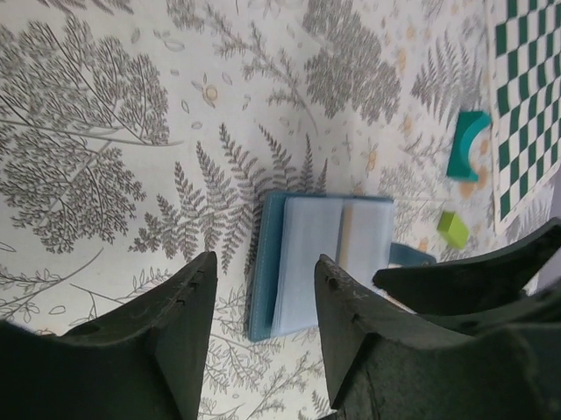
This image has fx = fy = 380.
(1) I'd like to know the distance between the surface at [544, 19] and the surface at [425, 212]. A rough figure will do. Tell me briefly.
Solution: 40 centimetres
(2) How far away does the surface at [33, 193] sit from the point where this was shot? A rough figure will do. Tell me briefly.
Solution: Roughly 16 centimetres from the viewpoint.
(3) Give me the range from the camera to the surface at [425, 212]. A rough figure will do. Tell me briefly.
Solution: Estimated at 40 centimetres.
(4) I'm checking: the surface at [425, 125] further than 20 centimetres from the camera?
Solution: Yes.
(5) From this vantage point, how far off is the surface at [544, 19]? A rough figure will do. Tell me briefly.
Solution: 56 centimetres or so.
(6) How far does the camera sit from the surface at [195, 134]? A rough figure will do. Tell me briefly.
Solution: 21 centimetres from the camera.
